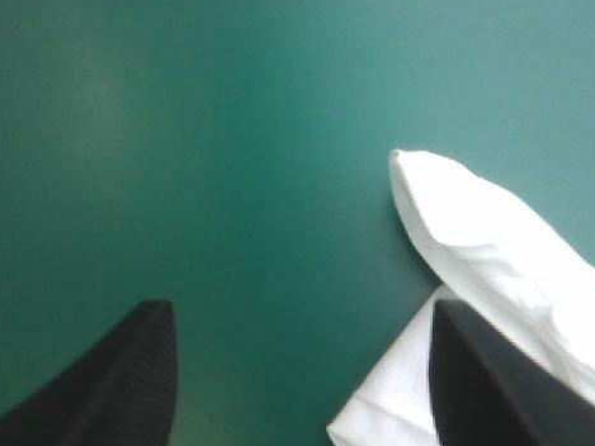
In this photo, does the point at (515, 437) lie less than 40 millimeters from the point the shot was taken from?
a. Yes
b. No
b
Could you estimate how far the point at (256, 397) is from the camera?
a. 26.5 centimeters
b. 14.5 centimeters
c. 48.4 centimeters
a
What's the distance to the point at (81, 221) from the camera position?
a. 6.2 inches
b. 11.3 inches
b
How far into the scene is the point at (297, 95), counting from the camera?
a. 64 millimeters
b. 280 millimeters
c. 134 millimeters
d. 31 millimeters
b
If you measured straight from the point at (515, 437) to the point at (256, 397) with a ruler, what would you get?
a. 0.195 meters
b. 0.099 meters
a
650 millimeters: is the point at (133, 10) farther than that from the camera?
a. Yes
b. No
b
